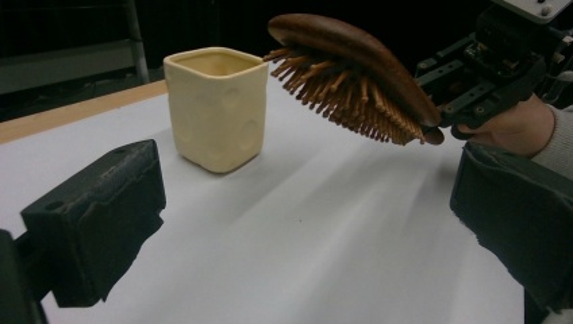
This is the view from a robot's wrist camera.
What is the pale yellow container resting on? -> The pale yellow container is resting on the white surface.
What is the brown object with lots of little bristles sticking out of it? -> A wooden hairbrush
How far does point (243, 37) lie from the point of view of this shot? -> I'd say 1.422 m.
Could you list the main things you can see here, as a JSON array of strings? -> ["hairbrush", "cream-coloured cup", "white table surface", "black gripper jaws", "hand"]
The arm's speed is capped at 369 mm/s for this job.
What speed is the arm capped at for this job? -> 369 mm/s
